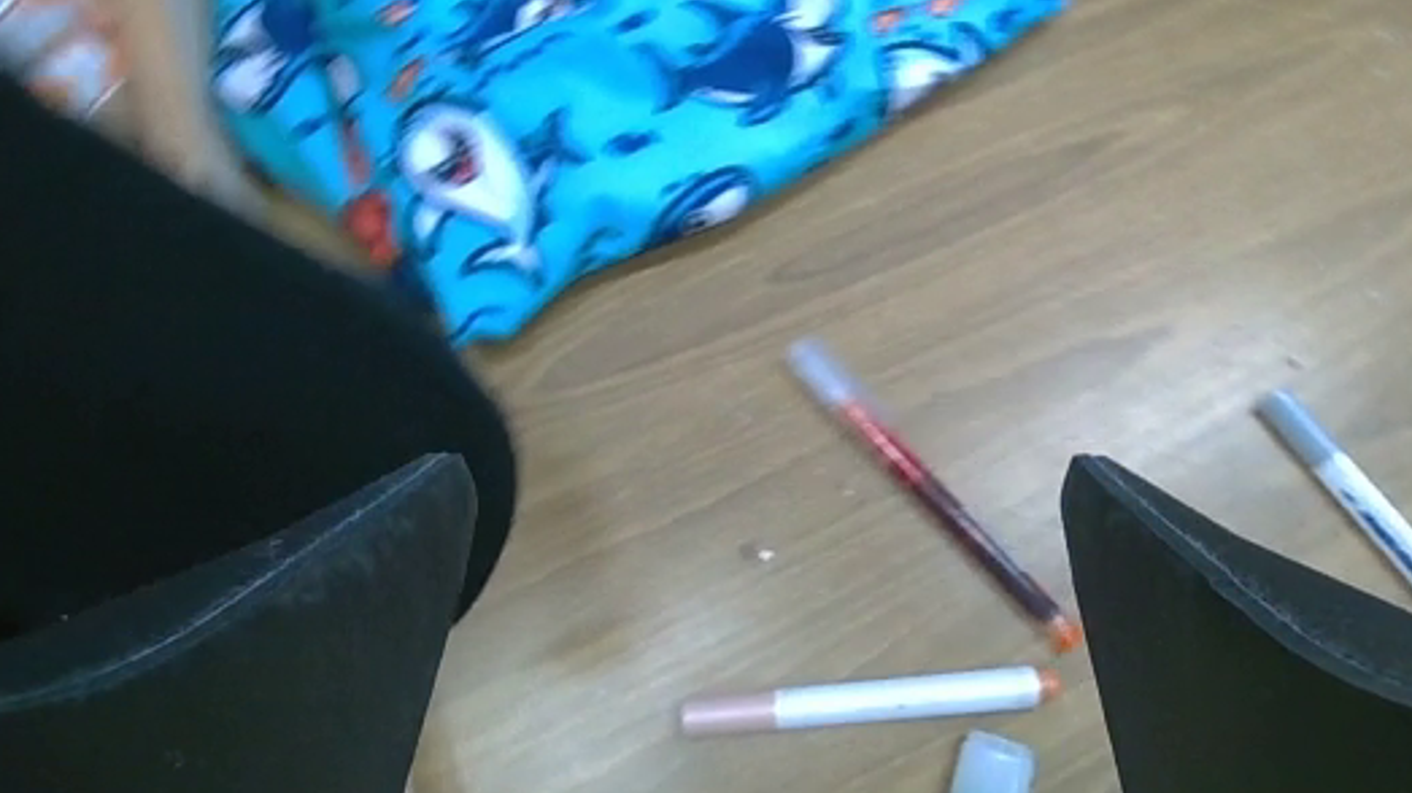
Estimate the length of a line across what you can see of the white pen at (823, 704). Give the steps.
True span ≈ 12.5 cm
Opposite edges: (680, 716), (1060, 685)
Span in the image = √((1060 − 680)² + (716 − 685)²) = 381 px
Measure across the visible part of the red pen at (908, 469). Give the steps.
True span ≈ 14.2 cm
Opposite edges: (794, 344), (1070, 647)
Span in the image = √((1070 − 794)² + (647 − 344)²) = 410 px
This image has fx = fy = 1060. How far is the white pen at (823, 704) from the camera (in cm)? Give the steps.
Depth = focal length × true span ÷ span in the image = 1060 × 12.5 ÷ 381 = 34.8 cm
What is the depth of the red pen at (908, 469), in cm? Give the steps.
Depth = focal length × true span ÷ span in the image = 1060 × 14.2 ÷ 410 = 36.7 cm
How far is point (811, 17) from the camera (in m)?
0.390
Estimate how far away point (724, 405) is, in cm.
38.5
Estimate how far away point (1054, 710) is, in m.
0.350
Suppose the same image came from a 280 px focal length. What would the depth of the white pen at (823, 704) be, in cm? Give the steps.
Depth = focal length × true span ÷ span in the image = 280 × 12.5 ÷ 381 = 9.2 cm
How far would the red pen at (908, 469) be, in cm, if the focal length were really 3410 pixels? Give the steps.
Depth = focal length × true span ÷ span in the image = 3410 × 14.2 ÷ 410 = 118.1 cm
